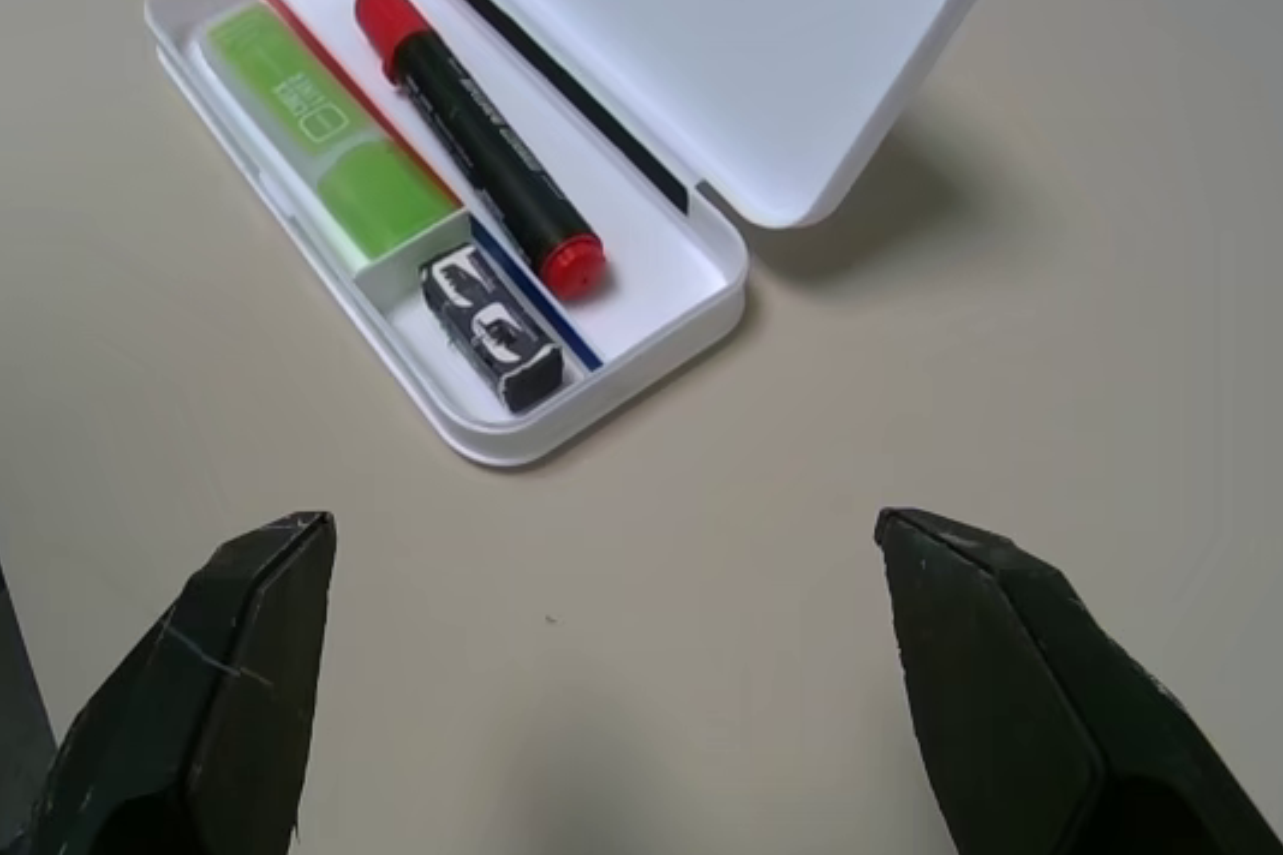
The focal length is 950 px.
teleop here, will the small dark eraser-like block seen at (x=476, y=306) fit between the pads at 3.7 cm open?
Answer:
Yep.
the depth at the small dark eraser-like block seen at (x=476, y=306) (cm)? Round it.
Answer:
23 cm.
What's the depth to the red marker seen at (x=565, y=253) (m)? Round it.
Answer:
0.23 m.
